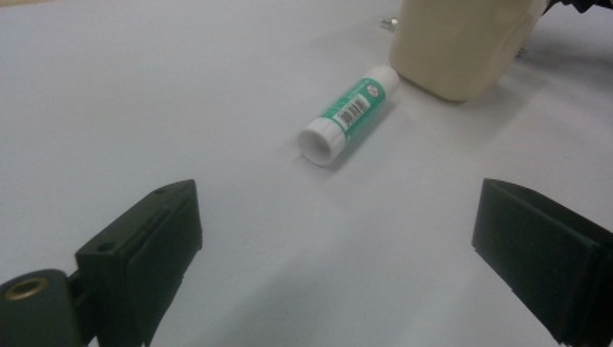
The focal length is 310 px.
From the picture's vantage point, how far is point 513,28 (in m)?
0.196

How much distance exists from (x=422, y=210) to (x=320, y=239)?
0.202 feet

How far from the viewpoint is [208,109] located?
0.218m

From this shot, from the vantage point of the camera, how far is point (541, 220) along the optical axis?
69 millimetres

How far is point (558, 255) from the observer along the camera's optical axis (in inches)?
2.54

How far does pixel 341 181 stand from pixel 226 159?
0.070 meters

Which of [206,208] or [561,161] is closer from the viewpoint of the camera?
[206,208]

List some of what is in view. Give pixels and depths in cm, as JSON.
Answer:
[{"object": "cream square cup", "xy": [463, 44], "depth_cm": 20.9}]

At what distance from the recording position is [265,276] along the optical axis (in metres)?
0.141

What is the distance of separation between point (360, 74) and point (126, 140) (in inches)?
7.28

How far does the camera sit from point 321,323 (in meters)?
0.130

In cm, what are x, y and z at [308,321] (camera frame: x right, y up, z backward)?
(0.1, -6.2, -12.9)

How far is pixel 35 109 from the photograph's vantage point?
20.4 centimetres

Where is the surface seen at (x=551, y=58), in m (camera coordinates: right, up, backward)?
(0.251, 0.117, -0.316)

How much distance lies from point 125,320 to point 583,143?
29.3cm

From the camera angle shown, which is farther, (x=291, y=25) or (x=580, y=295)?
(x=291, y=25)

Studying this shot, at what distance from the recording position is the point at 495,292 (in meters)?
0.144

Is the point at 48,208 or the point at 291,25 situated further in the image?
the point at 291,25
